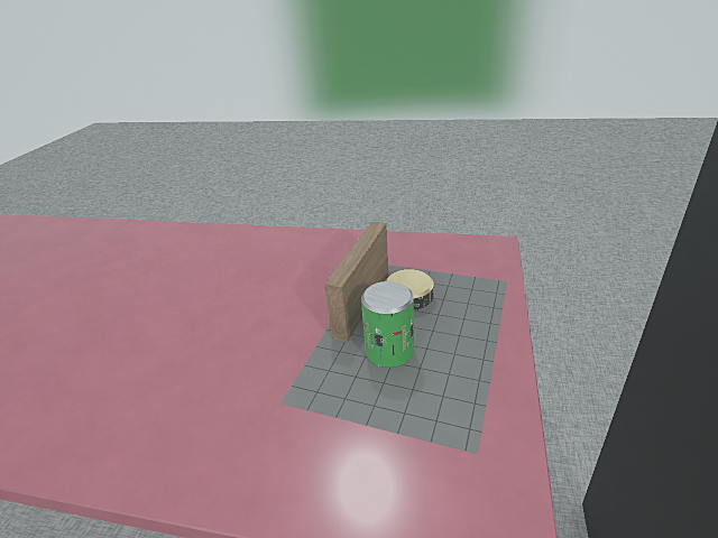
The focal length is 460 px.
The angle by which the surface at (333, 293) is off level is 90 deg.
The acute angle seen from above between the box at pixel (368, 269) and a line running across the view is 69 deg.
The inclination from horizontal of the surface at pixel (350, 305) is 90 deg.
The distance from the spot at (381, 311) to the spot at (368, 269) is 16.4 cm.
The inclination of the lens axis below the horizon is 33 deg.
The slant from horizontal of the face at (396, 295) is 0 deg.
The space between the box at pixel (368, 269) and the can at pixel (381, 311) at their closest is 3.3 cm.
